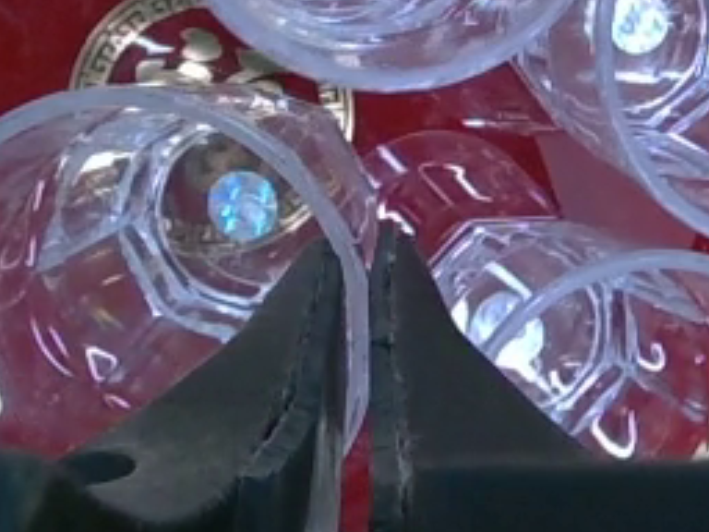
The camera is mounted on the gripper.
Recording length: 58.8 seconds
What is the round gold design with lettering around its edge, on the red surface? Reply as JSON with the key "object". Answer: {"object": "emblem"}
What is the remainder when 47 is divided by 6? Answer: The remainder is 5.
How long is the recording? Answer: 58.8 seconds
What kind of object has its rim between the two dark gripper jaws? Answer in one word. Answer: Cup
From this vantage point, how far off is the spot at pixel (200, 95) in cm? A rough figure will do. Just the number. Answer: 20
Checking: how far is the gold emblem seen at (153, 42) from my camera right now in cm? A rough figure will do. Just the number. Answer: 21
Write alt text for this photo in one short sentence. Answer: A dark gripper reaches among several clear cups over a red surface with a gold emblem.
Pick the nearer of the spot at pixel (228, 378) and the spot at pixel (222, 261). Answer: spot at pixel (228, 378)
